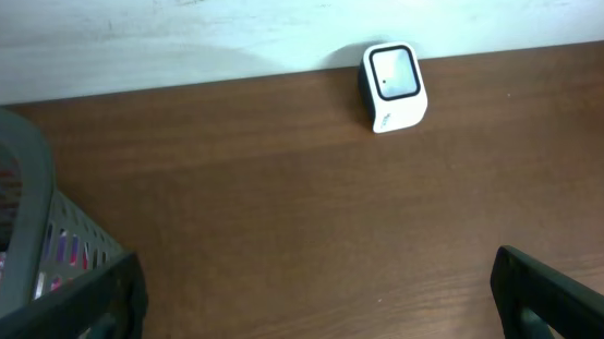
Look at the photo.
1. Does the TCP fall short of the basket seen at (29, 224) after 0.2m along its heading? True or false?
false
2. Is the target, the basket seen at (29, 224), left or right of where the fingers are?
Confirmed: left.
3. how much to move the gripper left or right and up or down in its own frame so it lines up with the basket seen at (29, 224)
Move the gripper 0.178m to the left and 0.067m down.
